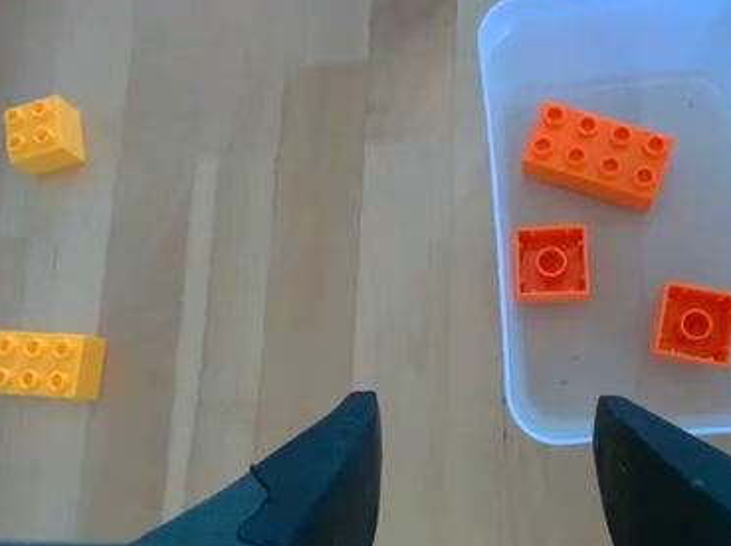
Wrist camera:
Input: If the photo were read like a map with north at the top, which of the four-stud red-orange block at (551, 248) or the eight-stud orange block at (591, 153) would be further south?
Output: the four-stud red-orange block
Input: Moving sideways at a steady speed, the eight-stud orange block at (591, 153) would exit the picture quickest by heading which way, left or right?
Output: right
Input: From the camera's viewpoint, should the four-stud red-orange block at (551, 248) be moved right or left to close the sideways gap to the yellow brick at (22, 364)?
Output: left
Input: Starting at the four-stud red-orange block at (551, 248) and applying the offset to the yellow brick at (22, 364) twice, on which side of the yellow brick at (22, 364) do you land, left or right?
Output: left
